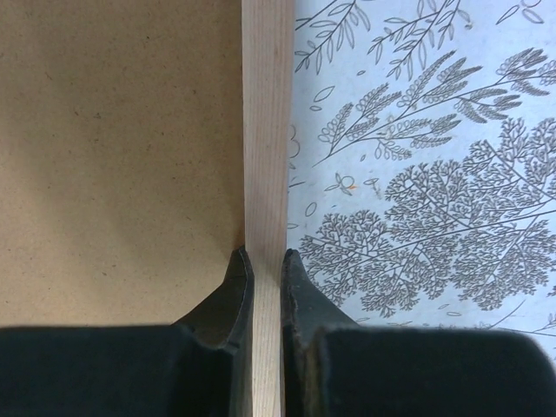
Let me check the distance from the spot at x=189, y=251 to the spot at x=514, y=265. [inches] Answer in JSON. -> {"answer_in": 6.6}
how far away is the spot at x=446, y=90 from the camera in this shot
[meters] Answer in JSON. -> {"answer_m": 0.154}
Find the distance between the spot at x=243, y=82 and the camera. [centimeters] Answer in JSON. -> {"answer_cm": 13.4}
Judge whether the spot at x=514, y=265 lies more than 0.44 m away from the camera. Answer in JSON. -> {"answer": false}
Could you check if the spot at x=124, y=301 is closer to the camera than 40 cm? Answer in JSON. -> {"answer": true}
